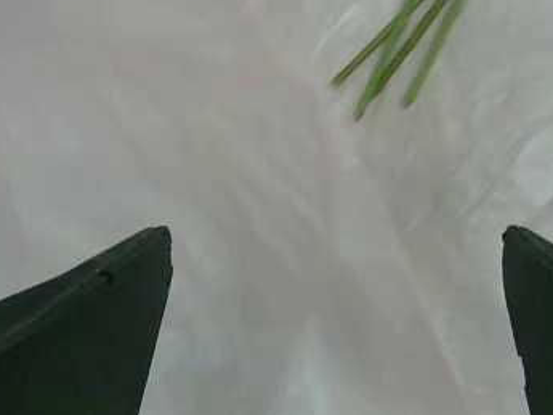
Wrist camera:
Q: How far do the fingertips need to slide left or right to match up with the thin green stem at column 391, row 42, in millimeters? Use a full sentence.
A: The off-center distance of the thin green stem at column 391, row 42 from the gripper centerline is 31 millimeters to the right.
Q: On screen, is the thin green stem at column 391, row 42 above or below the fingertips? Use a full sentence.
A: The thin green stem at column 391, row 42 appears above the fingertips in the picture.
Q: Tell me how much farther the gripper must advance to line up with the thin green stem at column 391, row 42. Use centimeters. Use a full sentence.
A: The along-axis distance from the fingertips to the thin green stem at column 391, row 42 works out to 21.9 centimeters.
